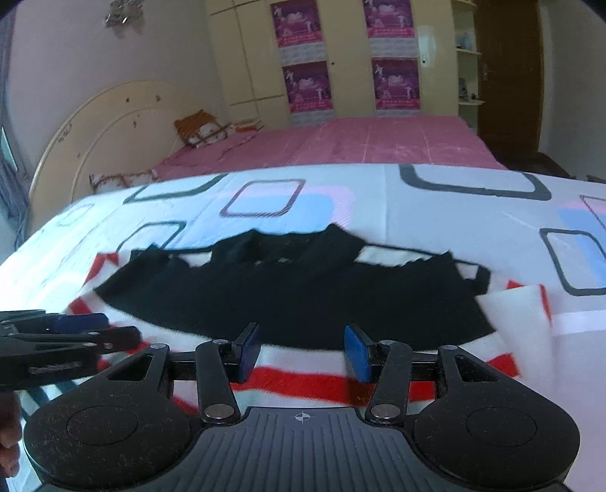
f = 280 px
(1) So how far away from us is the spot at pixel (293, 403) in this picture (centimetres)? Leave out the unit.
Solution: 15.3
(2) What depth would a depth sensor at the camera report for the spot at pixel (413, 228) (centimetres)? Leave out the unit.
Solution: 28.6
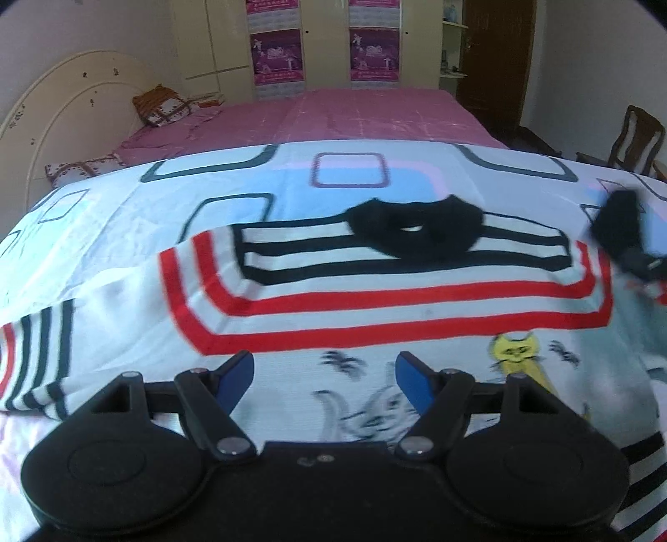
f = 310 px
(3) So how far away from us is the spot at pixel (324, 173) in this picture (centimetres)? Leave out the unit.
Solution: 41.7
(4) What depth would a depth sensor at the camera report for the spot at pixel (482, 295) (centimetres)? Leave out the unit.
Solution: 25.3
